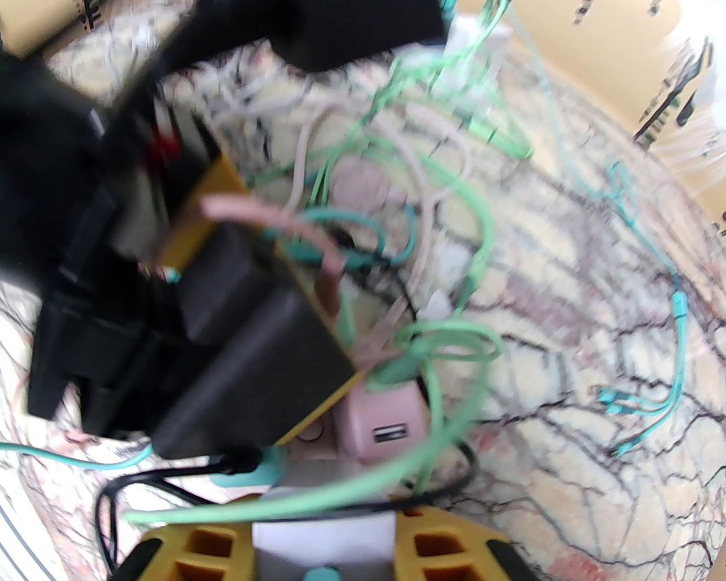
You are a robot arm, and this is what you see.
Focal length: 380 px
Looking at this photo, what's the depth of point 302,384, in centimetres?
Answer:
8.8 centimetres.
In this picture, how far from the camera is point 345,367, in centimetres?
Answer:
9.2 centimetres.
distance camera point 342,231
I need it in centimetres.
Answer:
23.9 centimetres.
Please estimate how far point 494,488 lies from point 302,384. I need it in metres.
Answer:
0.164 metres.
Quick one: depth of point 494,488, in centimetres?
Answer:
18.0 centimetres.
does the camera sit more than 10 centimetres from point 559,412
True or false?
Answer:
True.
